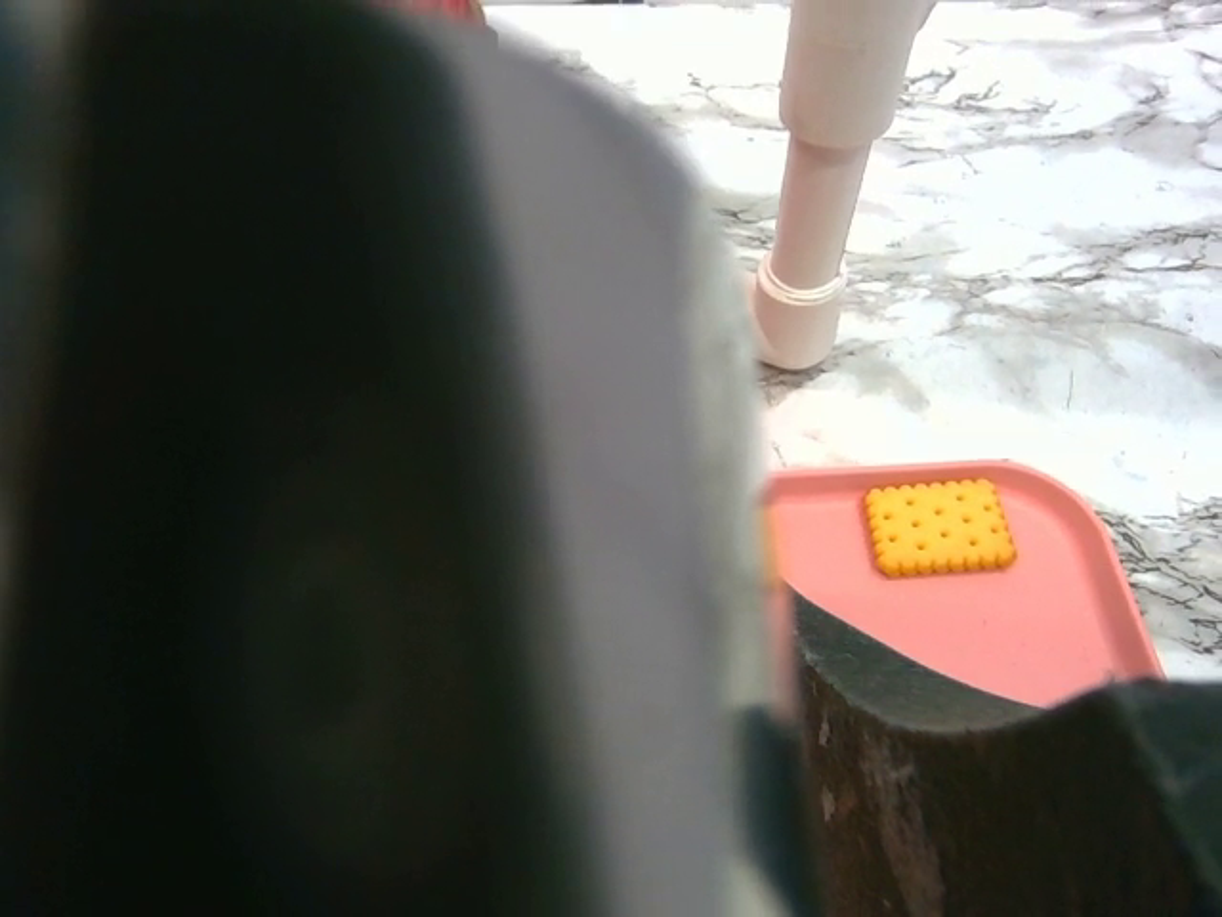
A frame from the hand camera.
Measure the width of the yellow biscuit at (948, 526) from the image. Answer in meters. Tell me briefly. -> From the image, the width of the yellow biscuit at (948, 526) is estimated at 0.032m.
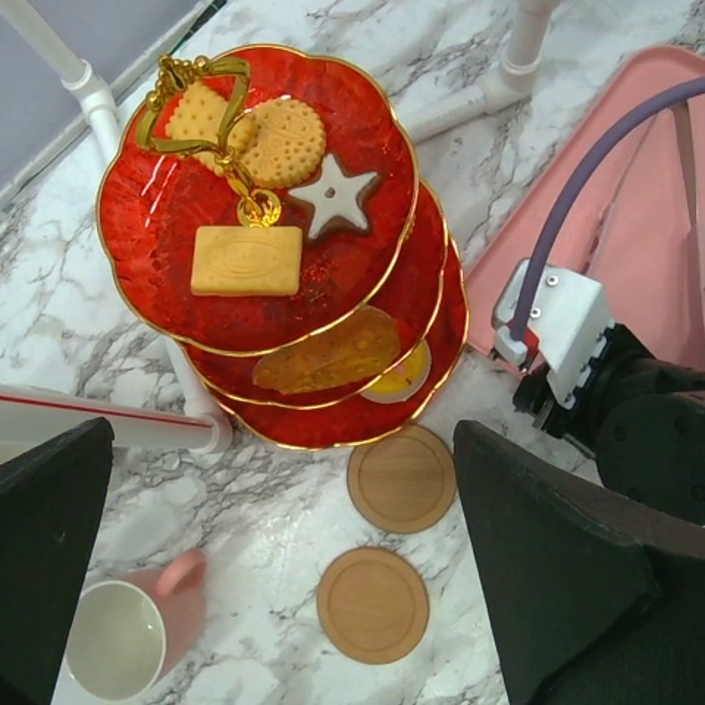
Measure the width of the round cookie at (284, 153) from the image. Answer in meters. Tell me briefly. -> From the image, the width of the round cookie at (284, 153) is estimated at 0.038m.
